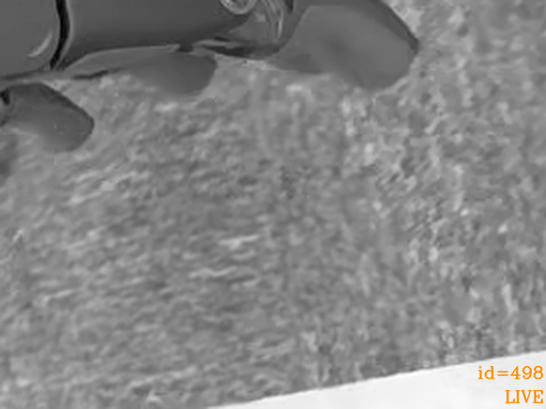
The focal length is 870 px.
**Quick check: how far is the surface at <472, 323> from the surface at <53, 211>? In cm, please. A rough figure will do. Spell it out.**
thirty-five centimetres

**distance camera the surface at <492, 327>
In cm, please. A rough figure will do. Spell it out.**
fifty-one centimetres

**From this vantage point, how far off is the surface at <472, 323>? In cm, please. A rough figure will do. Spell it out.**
fifty-two centimetres

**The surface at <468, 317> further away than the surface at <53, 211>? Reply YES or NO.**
NO

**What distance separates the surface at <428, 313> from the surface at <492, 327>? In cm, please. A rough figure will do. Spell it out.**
four centimetres

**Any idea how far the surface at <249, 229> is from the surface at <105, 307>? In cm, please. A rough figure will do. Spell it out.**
fourteen centimetres

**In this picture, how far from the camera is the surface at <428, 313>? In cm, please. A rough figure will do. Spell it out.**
fifty-three centimetres

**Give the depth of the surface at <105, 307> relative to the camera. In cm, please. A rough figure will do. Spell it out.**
sixty-six centimetres

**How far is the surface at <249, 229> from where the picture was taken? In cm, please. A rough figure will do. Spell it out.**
sixty centimetres

